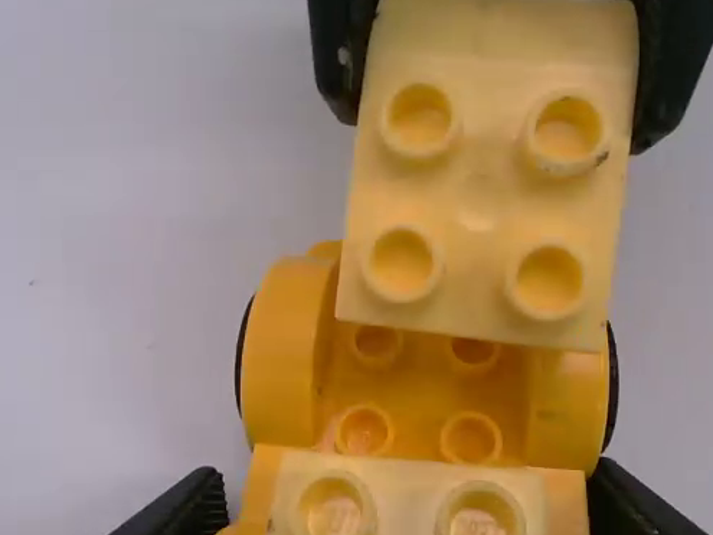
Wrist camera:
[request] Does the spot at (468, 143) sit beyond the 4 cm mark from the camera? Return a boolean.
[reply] true
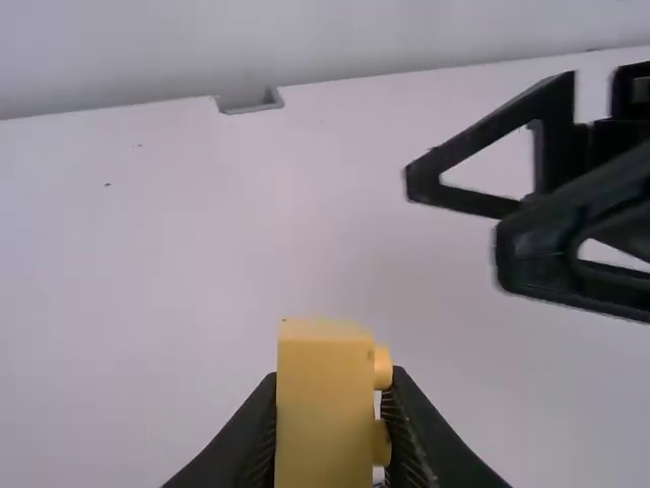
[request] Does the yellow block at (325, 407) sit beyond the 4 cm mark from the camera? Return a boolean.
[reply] true
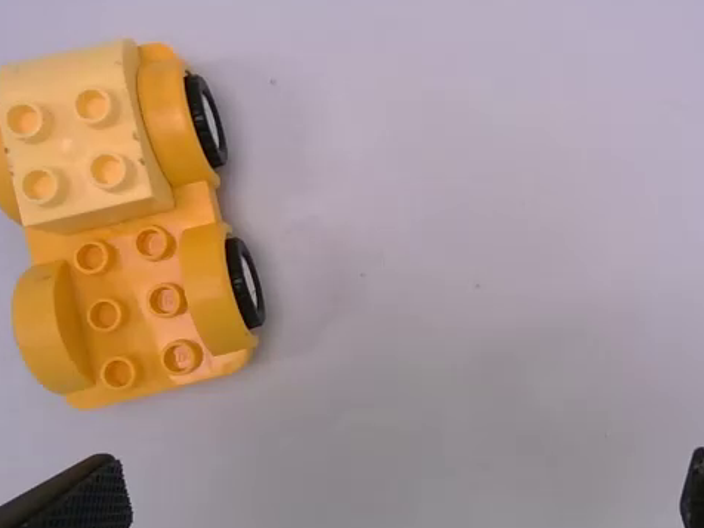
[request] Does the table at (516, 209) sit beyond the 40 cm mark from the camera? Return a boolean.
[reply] false
